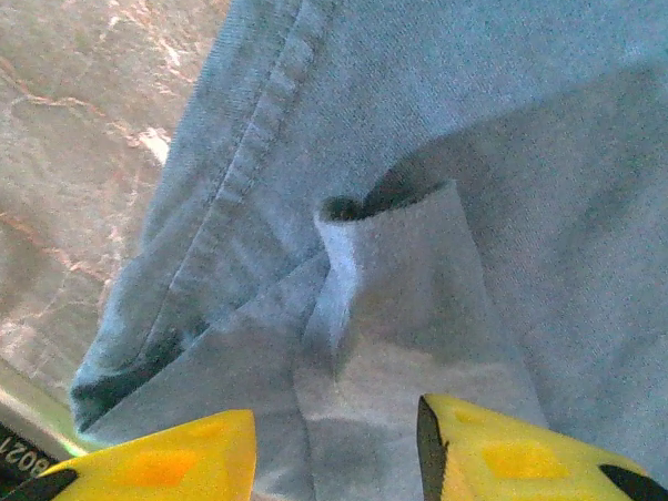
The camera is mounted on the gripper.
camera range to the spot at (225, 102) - 9.9 centimetres.
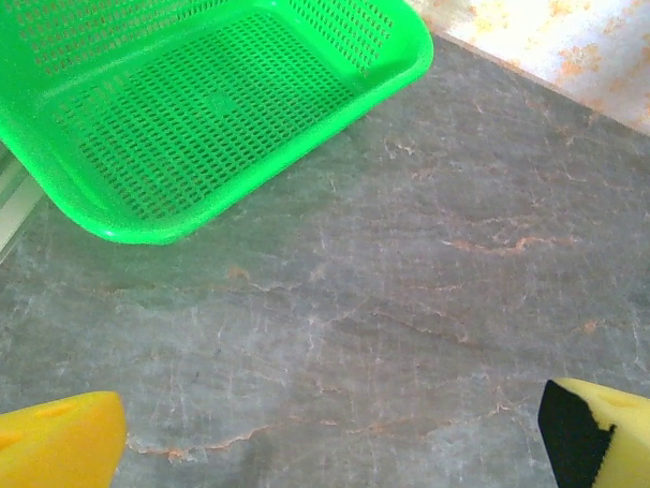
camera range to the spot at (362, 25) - 46.1 centimetres.
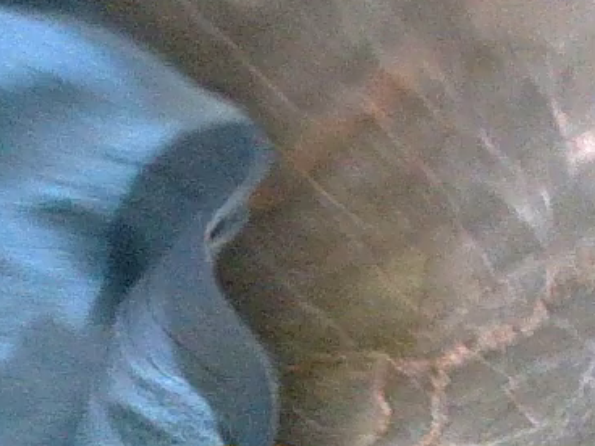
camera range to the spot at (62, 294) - 9.4 centimetres.
